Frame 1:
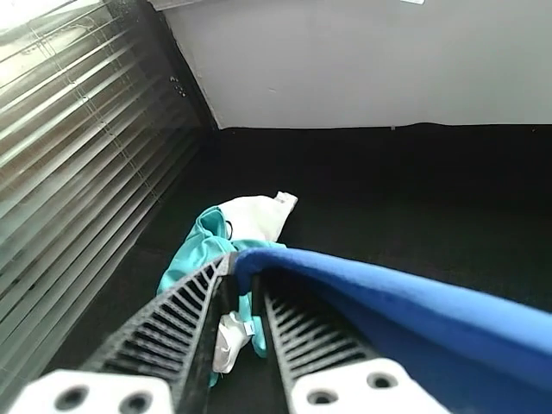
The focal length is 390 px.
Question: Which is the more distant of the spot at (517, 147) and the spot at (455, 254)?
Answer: spot at (517, 147)

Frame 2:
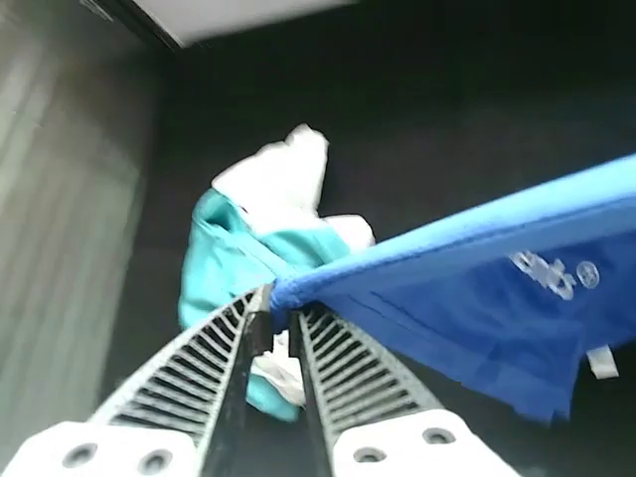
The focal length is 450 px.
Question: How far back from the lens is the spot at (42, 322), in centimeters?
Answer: 51.8

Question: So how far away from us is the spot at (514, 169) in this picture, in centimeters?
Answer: 40.1

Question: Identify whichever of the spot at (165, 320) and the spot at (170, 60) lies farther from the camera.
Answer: spot at (170, 60)

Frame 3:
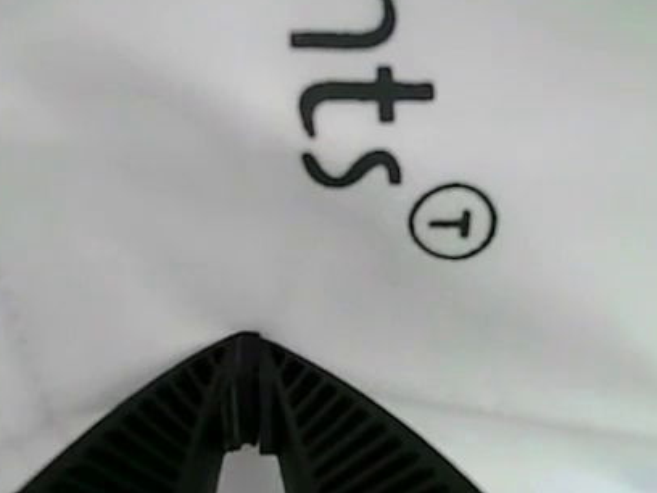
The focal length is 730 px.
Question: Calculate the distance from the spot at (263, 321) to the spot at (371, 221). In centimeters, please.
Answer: 3.0

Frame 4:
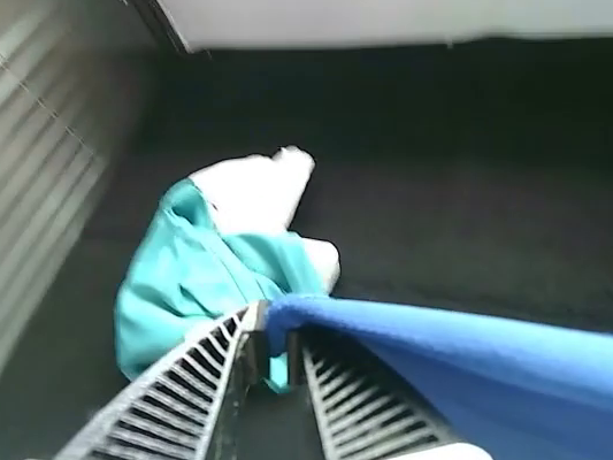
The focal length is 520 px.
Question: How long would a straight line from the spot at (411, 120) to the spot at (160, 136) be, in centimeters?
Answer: 35.5

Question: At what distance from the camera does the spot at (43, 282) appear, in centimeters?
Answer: 61.8

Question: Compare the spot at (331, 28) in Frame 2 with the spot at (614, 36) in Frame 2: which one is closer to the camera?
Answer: spot at (614, 36) in Frame 2

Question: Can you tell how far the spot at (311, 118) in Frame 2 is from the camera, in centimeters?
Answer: 54.4

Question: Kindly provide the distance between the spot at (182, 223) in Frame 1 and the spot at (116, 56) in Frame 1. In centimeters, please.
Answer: 30.6

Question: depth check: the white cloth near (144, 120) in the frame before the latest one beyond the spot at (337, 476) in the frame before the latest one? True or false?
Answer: true

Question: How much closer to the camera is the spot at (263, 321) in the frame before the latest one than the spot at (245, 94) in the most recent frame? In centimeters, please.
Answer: 59.7

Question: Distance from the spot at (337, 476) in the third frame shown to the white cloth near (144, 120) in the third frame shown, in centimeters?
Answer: 7.2

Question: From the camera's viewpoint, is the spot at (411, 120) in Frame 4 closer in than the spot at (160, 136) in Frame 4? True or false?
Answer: true

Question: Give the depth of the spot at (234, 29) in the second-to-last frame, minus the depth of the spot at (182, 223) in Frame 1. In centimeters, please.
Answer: -56.7

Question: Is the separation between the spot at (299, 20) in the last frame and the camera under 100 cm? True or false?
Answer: true

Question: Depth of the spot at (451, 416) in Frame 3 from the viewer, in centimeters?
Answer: 15.6

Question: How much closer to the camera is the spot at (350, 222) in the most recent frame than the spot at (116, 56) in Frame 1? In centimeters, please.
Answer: 13.0

